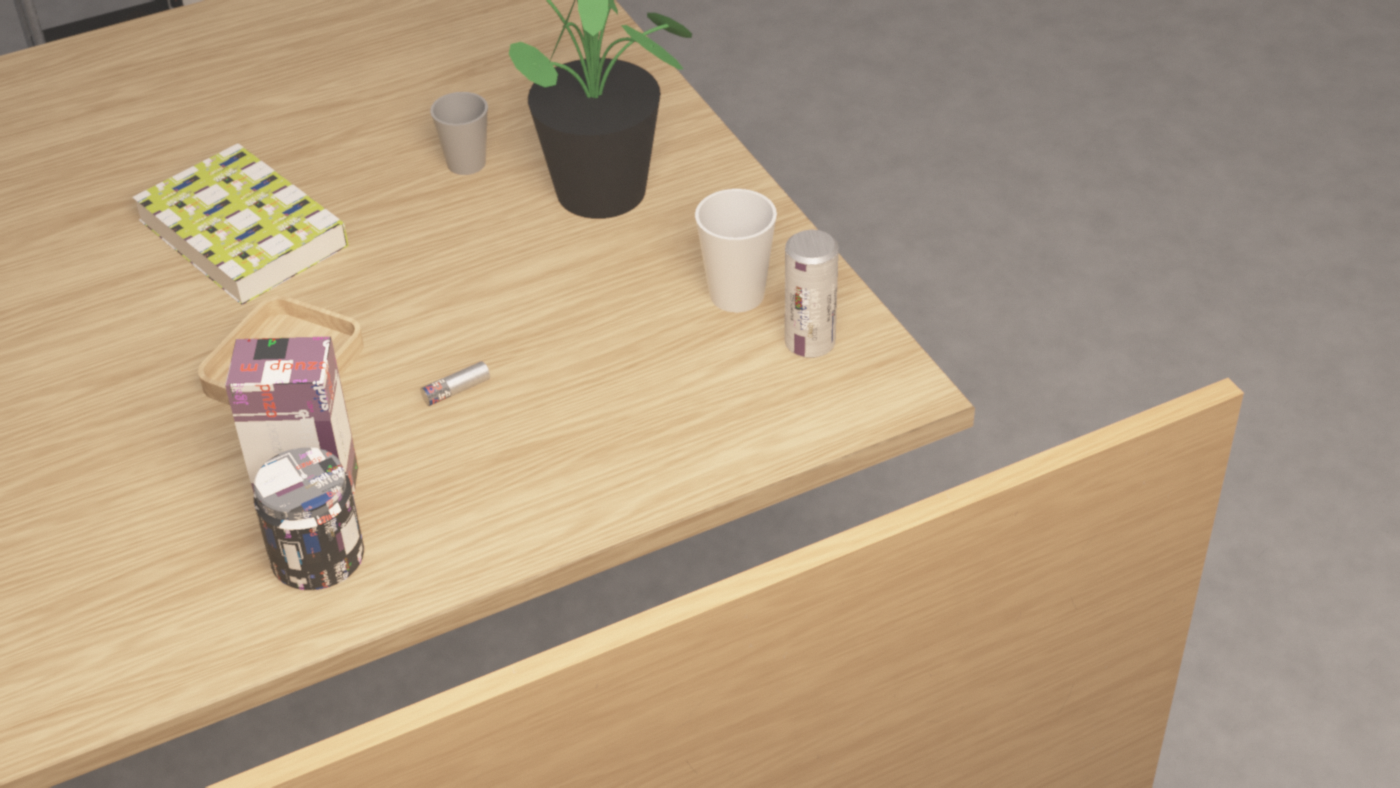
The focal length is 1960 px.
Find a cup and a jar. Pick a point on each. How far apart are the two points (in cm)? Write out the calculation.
Cup: pixel (736, 246), depth ≈ 200.4 cm
Jar: pixel (308, 518), depth ≈ 174.7 cm
Offset across the image ≈ 46.7 cm
Depth offset = 200.4 - 174.7 = 25.7 cm
Straight-line distance = √(offset across the image² + depth offset²) = √(46.7² + 25.7²) = 53.3 cm
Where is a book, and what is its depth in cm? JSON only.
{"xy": [241, 223], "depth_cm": 215.7}
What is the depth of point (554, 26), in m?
2.485
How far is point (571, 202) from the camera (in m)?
2.193
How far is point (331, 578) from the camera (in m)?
1.803
